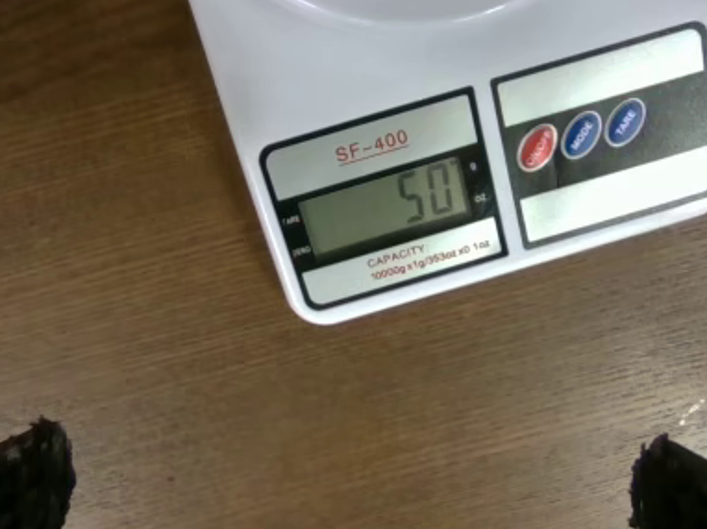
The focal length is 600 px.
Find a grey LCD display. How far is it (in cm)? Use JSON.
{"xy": [413, 198], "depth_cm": 19.1}
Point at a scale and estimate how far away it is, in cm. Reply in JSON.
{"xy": [467, 67], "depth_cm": 18.1}
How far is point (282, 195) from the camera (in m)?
0.187
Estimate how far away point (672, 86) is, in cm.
18.7
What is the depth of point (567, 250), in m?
0.200
